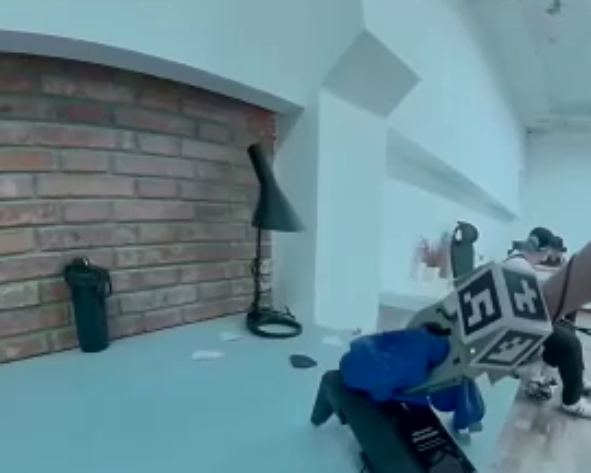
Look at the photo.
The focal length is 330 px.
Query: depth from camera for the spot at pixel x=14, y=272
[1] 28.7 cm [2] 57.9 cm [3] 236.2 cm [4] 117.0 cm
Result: 2
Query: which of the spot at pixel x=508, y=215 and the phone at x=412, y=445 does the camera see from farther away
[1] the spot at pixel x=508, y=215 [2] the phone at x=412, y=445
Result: 1
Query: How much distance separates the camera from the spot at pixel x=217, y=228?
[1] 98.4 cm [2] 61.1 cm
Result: 1
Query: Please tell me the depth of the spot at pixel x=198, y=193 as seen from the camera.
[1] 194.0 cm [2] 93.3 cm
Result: 2
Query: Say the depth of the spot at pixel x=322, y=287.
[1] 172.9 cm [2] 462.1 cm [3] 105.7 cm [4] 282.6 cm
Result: 3
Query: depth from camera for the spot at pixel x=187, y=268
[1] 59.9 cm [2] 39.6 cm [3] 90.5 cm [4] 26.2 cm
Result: 3
